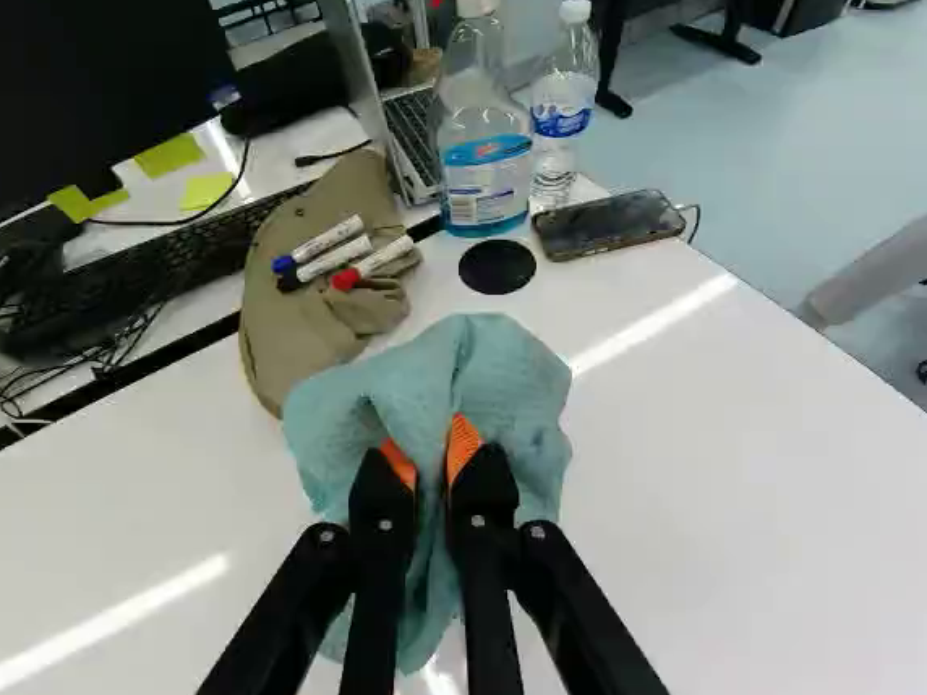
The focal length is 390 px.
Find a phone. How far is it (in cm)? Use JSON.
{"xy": [637, 216], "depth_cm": 45.5}
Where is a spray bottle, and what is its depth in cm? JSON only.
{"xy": [483, 130], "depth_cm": 38.5}
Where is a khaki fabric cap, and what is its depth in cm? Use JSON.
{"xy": [310, 329], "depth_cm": 41.4}
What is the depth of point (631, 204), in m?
0.466
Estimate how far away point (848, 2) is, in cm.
233.9
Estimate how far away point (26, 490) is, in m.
0.381
